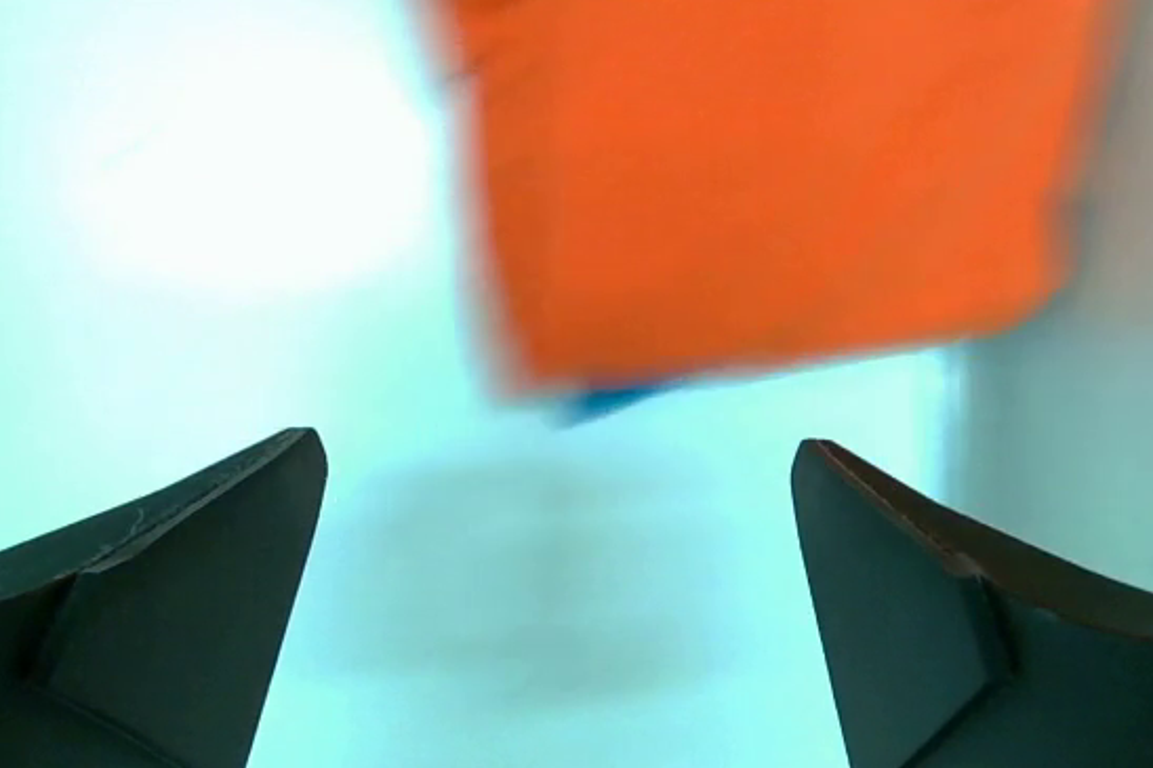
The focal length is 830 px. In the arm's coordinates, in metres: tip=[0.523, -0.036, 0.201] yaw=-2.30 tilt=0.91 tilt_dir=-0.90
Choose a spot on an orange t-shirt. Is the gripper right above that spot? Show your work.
Orange t-shirt: pixel (703, 125)
Going straight down, the gripper lands at: (474, 412)
Error right in the picture ≈ 0.081 m
Error up in the picture ≈ 0.110 m
Picture right, in the arm's axes = (cos(yaw), sin(yaw)) = (cos(-2.30), sin(-2.30)) = (-0.666, -0.746)
Picture up, in the arm's axes = (-sin(yaw), cos(yaw)) = (0.746, -0.666)
Move = error right × picture right + error up × picture up = 0.081 × (-0.666, -0.746) + 0.110 × (0.746, -0.666) = (0.028, -0.134) m
Goal = tip + move = (0.523, -0.036) + (0.028, -0.134) = (0.551, -0.170) m
Length of the move = √(0.028² + (-0.134)²) = 0.137 m
Lined up (within 0.02 m)? 0.137 ≥ 0.02, so no
